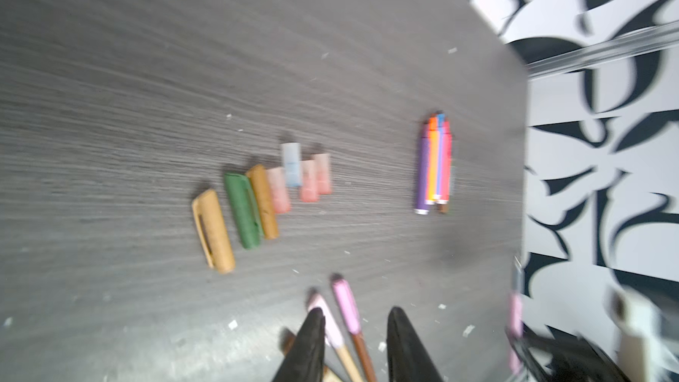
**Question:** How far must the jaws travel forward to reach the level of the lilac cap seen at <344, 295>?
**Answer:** I'd say 12.4 cm.

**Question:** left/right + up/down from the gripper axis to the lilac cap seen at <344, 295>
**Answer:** Move 0.9 cm to the left and 13.2 cm down.

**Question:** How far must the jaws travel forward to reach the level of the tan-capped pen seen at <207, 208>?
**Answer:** I'd say 9.5 cm.

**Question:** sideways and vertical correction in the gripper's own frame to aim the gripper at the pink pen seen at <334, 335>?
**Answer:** The in-plane displacement from the gripper axis to the pink pen seen at <334, 335> amounts to 1.9 cm to the left and 15.8 cm down.

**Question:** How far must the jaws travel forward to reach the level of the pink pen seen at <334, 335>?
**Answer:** I'd say 10.2 cm.

